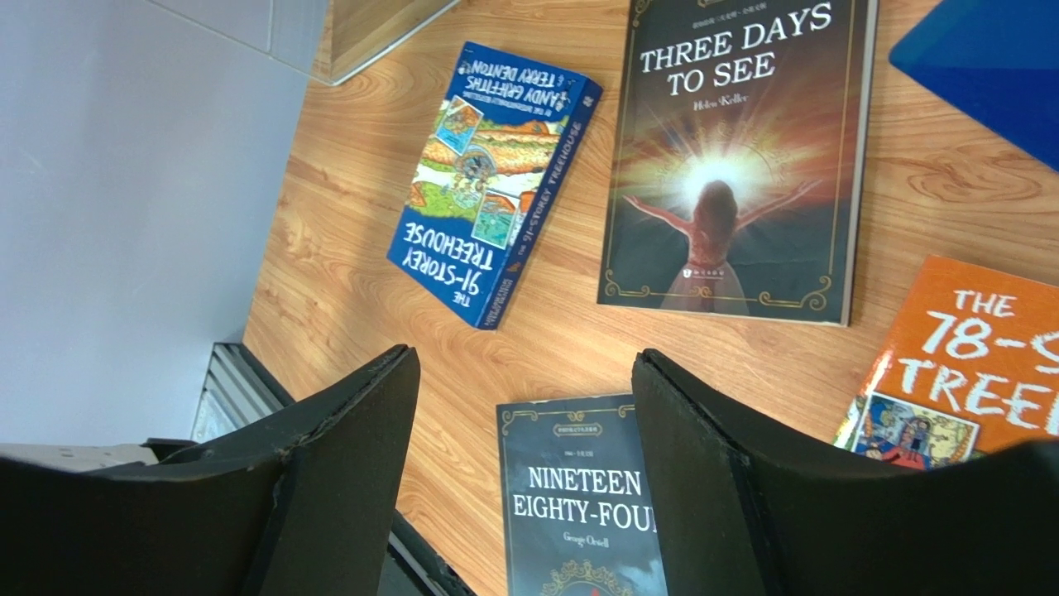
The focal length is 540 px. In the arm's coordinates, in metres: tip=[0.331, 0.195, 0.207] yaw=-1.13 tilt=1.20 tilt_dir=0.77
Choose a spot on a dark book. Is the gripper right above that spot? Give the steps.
Dark book: pixel (730, 242)
Where the gripper would land: (746, 377)
Offset right in the image ≈ 0.002 m
Offset up in the image ≈ 0.073 m
Image right, in the arm's axes = (cos(yaw), sin(yaw)) = (cos(-1.13), sin(-1.13)) = (0.427, -0.904)
Image up, in the arm's axes = (-sin(yaw), cos(yaw)) = (0.904, 0.427)
Move = offset right × image right + offset up × image up = 0.002 × (0.427, -0.904) + 0.073 × (0.904, 0.427) = (0.067, 0.029) m
Target = tip + move = (0.331, 0.195) + (0.067, 0.029) = (0.398, 0.224) m
Distance to move = √(0.067² + 0.029²) = 0.073 m
Lined up (within 0.02 m)? 0.073 ≥ 0.02, so no
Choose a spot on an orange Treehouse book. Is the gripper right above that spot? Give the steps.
Orange Treehouse book: pixel (957, 398)
Where the gripper would land: (746, 377)
Offset right in the image ≈ 0.092 m
Offset up in the image ≈ -0.012 m
Image right, in the arm's axes = (cos(yaw), sin(yaw)) = (cos(-1.13), sin(-1.13)) = (0.427, -0.904)
Image up, in the arm's axes = (-sin(yaw), cos(yaw)) = (0.904, 0.427)
Move = offset right × image right + offset up × image up = 0.092 × (0.427, -0.904) + (-0.012) × (0.904, 0.427) = (0.028, -0.088) m
Target = tip + move = (0.331, 0.195) + (0.028, -0.088) = (0.359, 0.107) m
Distance to move = √(0.028² + (-0.088)²) = 0.092 m
Lined up (within 0.02 m)? 0.092 ≥ 0.02, so no
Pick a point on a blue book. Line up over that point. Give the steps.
Blue book: pixel (516, 110)
Where the gripper would land: (746, 377)
Offset right in the image ≈ -0.141 m
Offset up in the image ≈ 0.200 m
Image right, in the arm's axes = (cos(yaw), sin(yaw)) = (cos(-1.13), sin(-1.13)) = (0.427, -0.904)
Image up, in the arm's axes = (-sin(yaw), cos(yaw)) = (0.904, 0.427)
Move = offset right × image right + offset up × image up = -0.141 × (0.427, -0.904) + 0.200 × (0.904, 0.427) = (0.121, 0.213) m
Target = tip + move = (0.331, 0.195) + (0.121, 0.213) = (0.452, 0.408) m
Distance to move = √(0.121² + 0.213²) = 0.245 m
Lined up before moving (within 0.02 m)? 0.245 ≥ 0.02, so no
